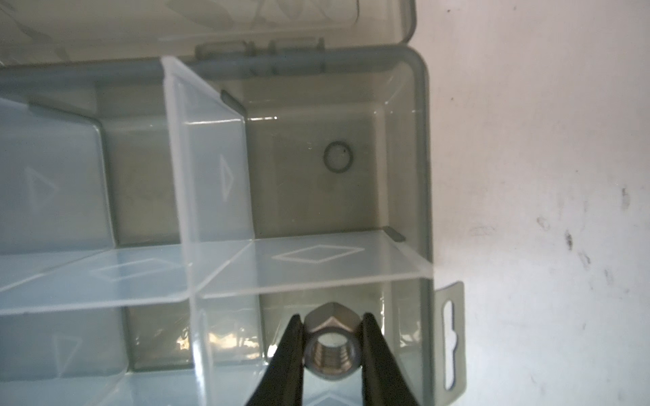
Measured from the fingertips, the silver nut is 0.6 cm away.
